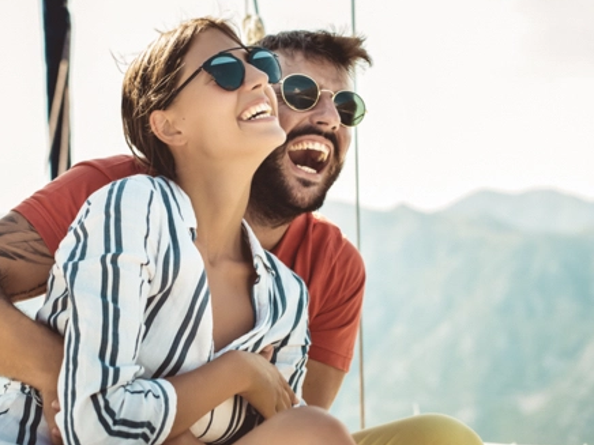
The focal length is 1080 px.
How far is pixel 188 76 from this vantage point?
148cm

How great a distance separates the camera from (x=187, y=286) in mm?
1326

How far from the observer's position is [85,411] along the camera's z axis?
1.16 m

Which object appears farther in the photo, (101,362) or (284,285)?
(284,285)

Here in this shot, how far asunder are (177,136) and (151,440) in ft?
1.55

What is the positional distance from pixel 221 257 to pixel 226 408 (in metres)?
0.24

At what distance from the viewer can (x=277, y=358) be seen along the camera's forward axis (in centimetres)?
151

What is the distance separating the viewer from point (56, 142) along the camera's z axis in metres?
3.21

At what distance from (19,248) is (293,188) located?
54 centimetres

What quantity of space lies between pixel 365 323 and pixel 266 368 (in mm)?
34673

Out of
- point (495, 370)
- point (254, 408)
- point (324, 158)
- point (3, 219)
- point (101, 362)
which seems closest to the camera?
point (101, 362)

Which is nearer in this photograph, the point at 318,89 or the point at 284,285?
the point at 284,285

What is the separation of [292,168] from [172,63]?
22.7 inches

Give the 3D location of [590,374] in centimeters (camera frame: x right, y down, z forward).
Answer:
(858, 447, 3204)

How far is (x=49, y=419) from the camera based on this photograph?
1.31 m

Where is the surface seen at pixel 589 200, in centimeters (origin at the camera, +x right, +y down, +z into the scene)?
(892, -66, 3347)

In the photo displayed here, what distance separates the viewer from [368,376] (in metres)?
33.6

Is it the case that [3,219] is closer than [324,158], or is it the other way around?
[3,219]

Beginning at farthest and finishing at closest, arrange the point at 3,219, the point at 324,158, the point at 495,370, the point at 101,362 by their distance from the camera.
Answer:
the point at 495,370 → the point at 324,158 → the point at 3,219 → the point at 101,362

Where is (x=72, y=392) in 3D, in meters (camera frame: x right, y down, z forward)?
(-0.24, 0.18, 1.16)

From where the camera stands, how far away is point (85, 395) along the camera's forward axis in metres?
1.15

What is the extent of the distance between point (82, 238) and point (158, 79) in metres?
0.32

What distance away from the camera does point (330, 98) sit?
2.10 metres
